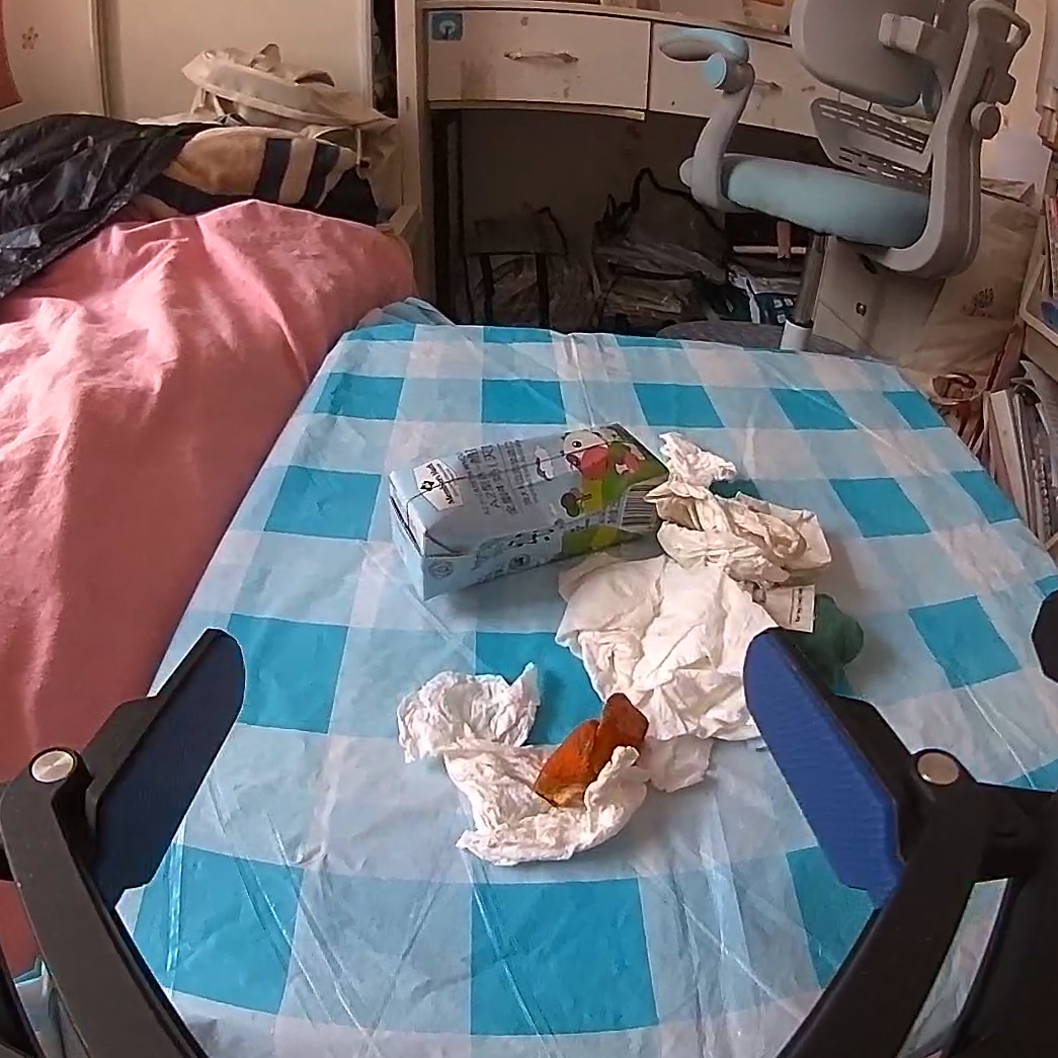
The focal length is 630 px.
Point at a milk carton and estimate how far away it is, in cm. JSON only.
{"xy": [525, 502], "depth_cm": 26.9}
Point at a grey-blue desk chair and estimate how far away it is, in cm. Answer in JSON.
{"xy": [848, 177], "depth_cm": 64.2}
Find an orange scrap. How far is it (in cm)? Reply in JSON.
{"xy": [590, 748], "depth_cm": 19.1}
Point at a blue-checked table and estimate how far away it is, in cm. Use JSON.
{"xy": [514, 976], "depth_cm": 13.9}
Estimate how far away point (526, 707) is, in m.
0.22
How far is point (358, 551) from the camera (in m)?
0.30
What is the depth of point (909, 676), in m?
0.23
